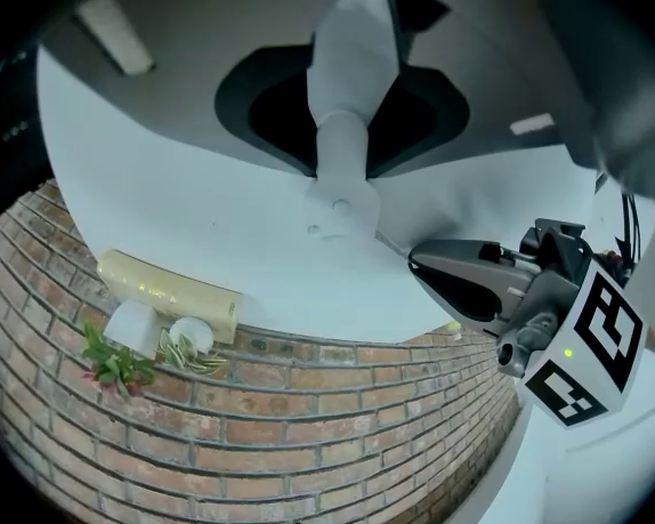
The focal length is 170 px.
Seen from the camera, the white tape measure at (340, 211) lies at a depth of 0.11 meters.
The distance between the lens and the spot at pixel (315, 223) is 0.12 meters.
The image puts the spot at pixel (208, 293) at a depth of 0.21 meters.
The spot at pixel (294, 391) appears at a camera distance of 0.32 meters.
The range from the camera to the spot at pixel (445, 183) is 0.11 meters.
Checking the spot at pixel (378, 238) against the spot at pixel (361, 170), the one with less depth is the spot at pixel (361, 170).
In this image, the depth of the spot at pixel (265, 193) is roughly 0.12 meters.
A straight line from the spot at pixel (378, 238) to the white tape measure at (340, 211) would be 0.06 meters long.
